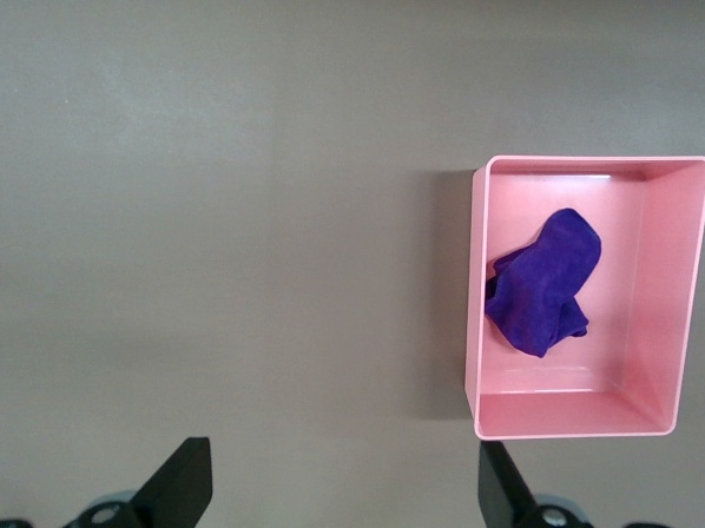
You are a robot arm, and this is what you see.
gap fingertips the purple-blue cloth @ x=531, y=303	43.7 cm
